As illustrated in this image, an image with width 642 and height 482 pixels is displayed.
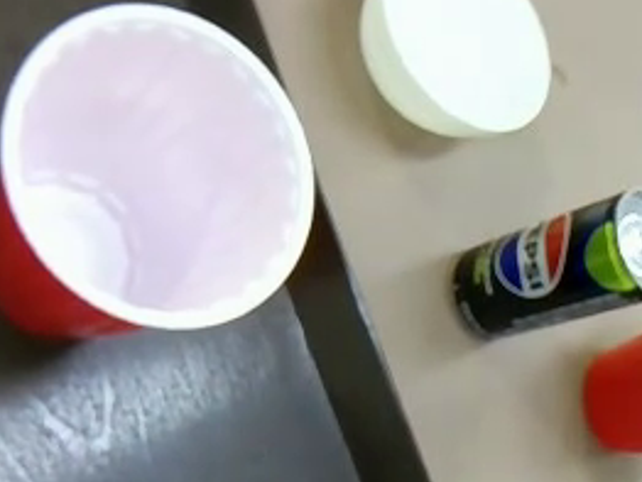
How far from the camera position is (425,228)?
476 millimetres

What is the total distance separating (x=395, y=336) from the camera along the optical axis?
1.461 feet

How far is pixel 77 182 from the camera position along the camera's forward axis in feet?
1.13

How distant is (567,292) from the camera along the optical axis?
1.323ft

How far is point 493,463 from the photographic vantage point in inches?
17.85

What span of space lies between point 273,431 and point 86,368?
0.09 m

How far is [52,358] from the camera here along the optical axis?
1.123 feet

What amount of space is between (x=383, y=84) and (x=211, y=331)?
156 millimetres

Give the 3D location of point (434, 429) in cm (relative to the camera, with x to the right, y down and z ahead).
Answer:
(5.7, 9.6, 44.2)

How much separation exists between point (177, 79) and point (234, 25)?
122 millimetres

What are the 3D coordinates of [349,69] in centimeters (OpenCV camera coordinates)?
(1.4, -9.2, 47.2)

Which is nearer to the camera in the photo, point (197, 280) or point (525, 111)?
point (197, 280)

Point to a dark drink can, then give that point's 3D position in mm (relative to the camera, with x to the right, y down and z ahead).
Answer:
[567, 258], at (113, 7, 398)

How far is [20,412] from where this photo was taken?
1.078 feet

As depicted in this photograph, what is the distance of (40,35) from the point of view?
37.2cm

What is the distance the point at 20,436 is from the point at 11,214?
11.7 cm

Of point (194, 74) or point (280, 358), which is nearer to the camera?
point (194, 74)

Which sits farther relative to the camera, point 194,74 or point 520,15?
point 520,15
